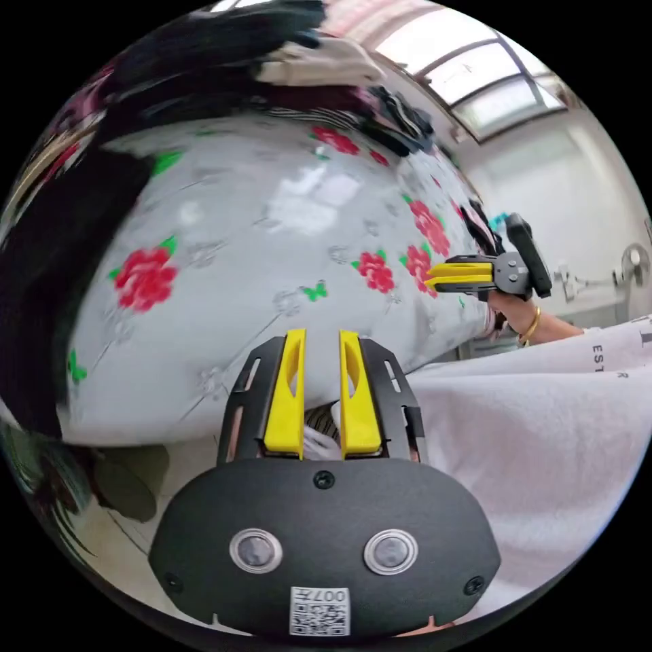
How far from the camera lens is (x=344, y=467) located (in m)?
0.049

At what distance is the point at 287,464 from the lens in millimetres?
49

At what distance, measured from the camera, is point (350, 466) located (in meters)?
0.050

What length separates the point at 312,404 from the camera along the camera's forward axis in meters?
0.238

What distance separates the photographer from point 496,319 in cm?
67.2
